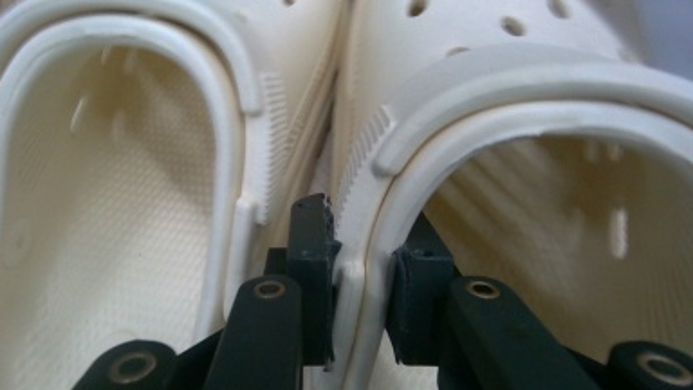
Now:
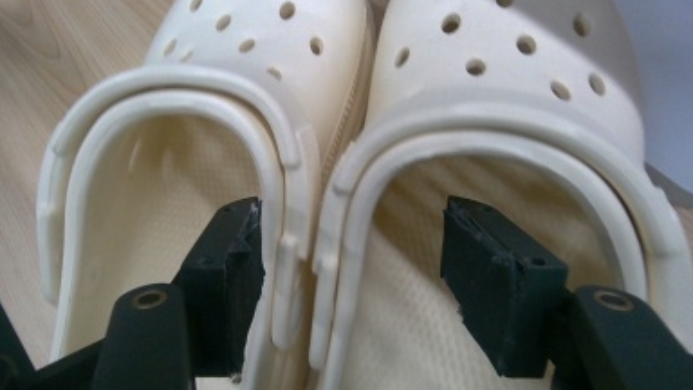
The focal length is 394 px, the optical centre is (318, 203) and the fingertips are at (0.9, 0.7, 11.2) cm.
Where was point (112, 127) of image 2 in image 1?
[40, 56]
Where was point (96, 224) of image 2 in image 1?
[24, 182]
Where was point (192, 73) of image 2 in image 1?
out of view
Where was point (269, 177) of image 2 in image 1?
[225, 126]
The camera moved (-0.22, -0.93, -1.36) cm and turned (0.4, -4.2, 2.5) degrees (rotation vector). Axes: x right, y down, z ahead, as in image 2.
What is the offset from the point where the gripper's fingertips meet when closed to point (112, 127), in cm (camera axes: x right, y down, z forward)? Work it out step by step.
Same point in image 1: (40, 56)
Lens distortion: small
With the camera's turn undone = (40, 56) rotated by (-0.4, 4.2, -2.5) degrees = (76, 77)
Parallax in y = 77 − 127 = -50 px
Pixels from centre = 77 − 203 = -126 px
Depth = (focal length × move down − pixels from centre × move ahead) / parallax = (394 × (-0.93) − (-126) × (-1.36)) / (-50) = (-366.42 − 171.36) / (-50) = -537.78 / (-50) = 10.8 cm
Right of the camera = (x − centre x) × depth / focal length = (112 − 318) × 10.8 / 394 = -5.6 cm
Down from the camera = (y − centre y) × depth / focal length = (127 − 203) × 10.8 / 394 = -2.1 cm
From the fingertips = (right, down, depth) − fingertips = (-5.6, -2.1, 10.8) − (0.9, 0.7, 11.2) = (-6.5, -2.8, -0.4) cm
If I closed now, would that point be between the fingertips? no
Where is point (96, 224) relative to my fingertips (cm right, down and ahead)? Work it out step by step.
Same point in image 1: (24, 182)
Lens distortion: small
With the camera's turn undone = (24, 182) rotated by (-0.4, 4.2, -2.5) degrees = (66, 197)
Parallax in x = 66 − 96 = -30 px
Pixels from centre = 66 − 318 = -252 px
Depth = (focal length × move right − pixels from centre × move ahead) / parallax = (394 × (-0.22) − (-252) × (-1.36)) / (-30) = (-86.68 − 342.72) / (-30) = -429.4 / (-30) = 14.3 cm
Right of the camera = (x − centre x) × depth / focal length = (96 − 318) × 14.3 / 394 = -8.1 cm
Down from the camera = (y − centre y) × depth / focal length = (224 − 203) × 14.3 / 394 = 0.8 cm
From the fingertips = (right, down, depth) − fingertips = (-8.1, 0.8, 14.3) − (0.9, 0.7, 11.2) = (-9.0, 0.1, 3.1) cm
If I closed now, would that point be between the fingertips? no
